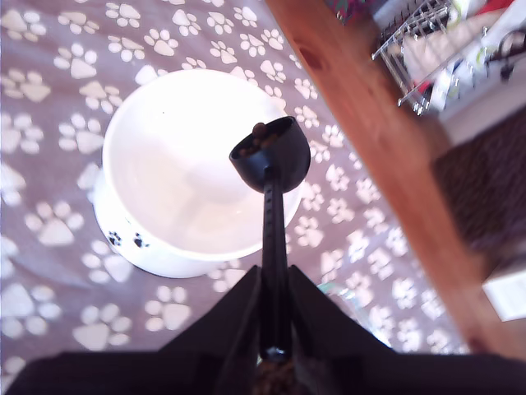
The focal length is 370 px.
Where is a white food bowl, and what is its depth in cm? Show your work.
Location: (165, 164)
Endpoints: (167, 276), (204, 70)
Span in the image = √((204 − 167)² + (276 − 70)²) = 209 px
Real span ≈ 14.5 cm
Depth = focal length × real span ÷ span in the image = 370 × 14.5 ÷ 209 = 25.7 cm
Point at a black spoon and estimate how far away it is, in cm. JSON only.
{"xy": [271, 152], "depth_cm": 19.4}
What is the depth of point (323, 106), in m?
0.448
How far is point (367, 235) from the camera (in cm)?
39.0
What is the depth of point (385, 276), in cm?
38.8
